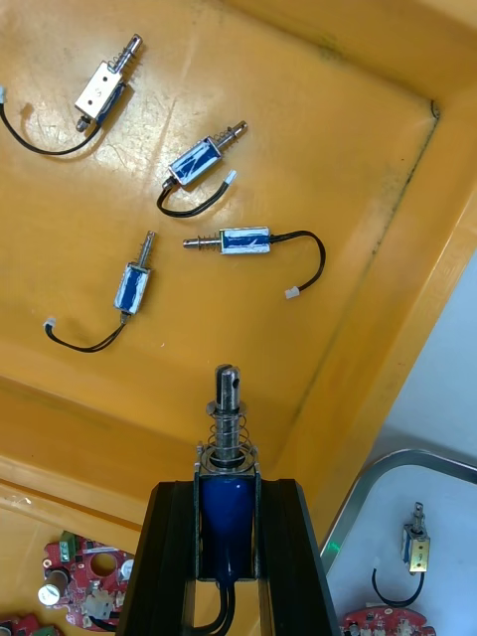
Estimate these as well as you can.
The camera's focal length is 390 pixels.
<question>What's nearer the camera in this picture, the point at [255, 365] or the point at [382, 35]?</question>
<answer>point at [382, 35]</answer>
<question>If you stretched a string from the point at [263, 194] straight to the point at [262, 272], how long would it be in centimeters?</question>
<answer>4.9</answer>
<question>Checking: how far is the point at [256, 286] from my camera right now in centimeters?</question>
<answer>25.6</answer>
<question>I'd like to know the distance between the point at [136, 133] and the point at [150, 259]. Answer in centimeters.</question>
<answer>7.7</answer>
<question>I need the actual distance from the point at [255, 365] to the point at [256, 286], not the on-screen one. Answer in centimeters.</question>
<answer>5.4</answer>
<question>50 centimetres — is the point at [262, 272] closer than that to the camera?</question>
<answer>Yes.</answer>
